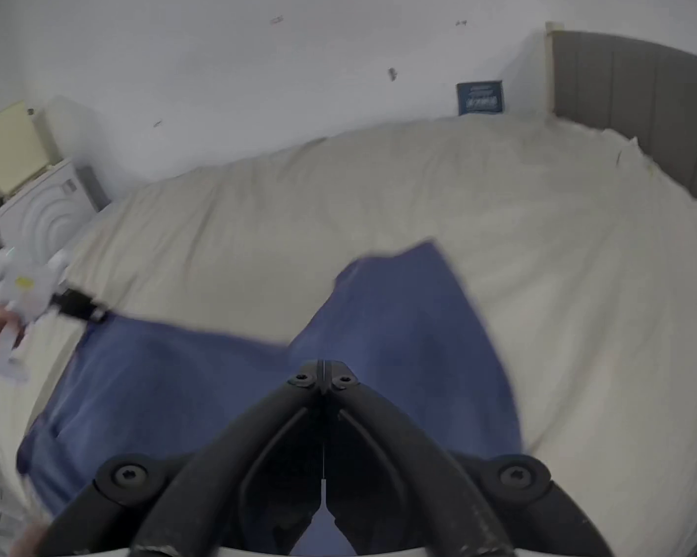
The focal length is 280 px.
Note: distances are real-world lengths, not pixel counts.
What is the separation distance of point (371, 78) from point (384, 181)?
525 mm

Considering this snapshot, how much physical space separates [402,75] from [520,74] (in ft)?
1.46

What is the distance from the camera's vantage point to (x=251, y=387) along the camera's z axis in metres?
0.27

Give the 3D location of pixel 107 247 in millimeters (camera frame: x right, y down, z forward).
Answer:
(-688, -64, 597)

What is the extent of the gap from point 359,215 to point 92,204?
1493mm

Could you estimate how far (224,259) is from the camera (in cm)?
43.8

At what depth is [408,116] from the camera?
2.770 feet

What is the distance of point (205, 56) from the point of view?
0.69 meters

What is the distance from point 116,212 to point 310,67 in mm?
934

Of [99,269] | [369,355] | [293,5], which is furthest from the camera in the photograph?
[293,5]

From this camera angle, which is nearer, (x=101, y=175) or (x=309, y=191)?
(x=309, y=191)

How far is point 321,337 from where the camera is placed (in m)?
0.30

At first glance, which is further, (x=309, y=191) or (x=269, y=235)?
(x=309, y=191)

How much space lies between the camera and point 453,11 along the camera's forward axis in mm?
569

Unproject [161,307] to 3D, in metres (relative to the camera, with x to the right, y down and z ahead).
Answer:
(-0.293, 0.055, 0.378)

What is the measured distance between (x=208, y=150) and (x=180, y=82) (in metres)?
0.31

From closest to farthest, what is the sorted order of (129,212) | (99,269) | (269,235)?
(269,235) < (99,269) < (129,212)

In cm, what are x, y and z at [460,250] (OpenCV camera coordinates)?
(14.7, -3.4, 34.6)

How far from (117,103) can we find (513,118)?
5.192 feet

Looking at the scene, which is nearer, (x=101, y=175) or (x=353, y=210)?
(x=353, y=210)

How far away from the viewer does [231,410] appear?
0.25 meters

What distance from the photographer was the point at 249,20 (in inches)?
24.09

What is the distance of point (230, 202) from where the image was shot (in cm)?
60.8
